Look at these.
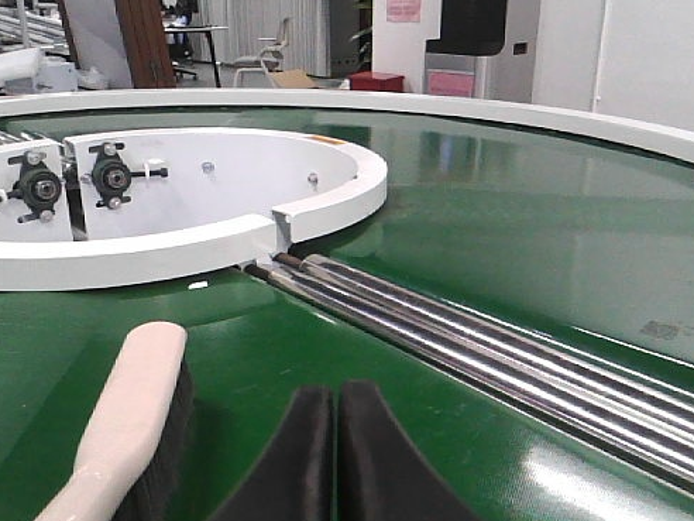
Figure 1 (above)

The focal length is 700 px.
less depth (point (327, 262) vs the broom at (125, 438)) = the broom at (125, 438)
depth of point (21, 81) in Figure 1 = 189.9 cm
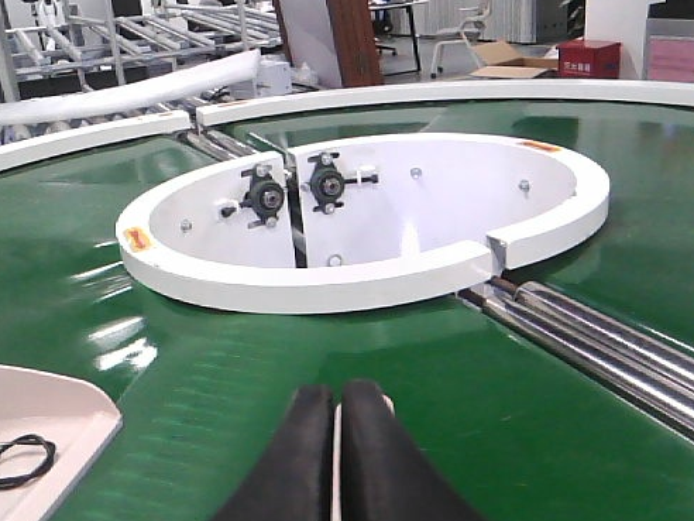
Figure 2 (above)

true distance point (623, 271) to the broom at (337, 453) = 69.1 cm
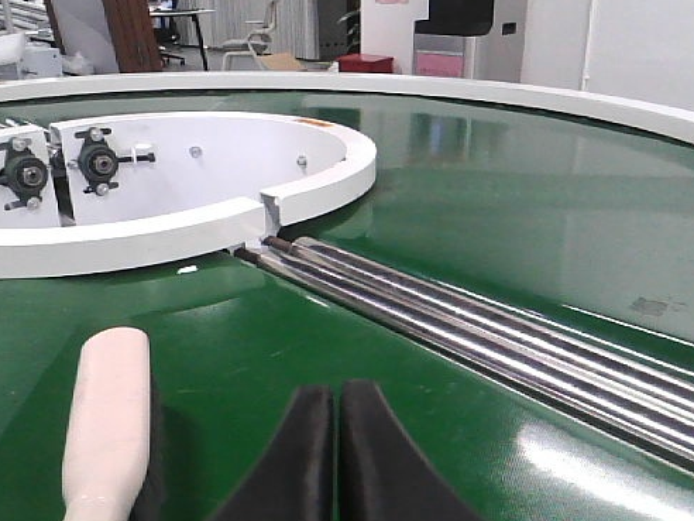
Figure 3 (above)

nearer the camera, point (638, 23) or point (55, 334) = point (55, 334)
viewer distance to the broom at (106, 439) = 31.0 cm
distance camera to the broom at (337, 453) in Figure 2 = 10.4 cm
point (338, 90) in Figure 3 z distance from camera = 164.1 cm
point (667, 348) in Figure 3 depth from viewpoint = 50.0 cm
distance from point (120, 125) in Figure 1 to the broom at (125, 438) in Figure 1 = 123.9 cm
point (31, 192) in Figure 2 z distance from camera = 118.7 cm
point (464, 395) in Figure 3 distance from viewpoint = 44.3 cm
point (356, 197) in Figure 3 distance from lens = 80.7 cm
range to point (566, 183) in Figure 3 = 89.0 cm
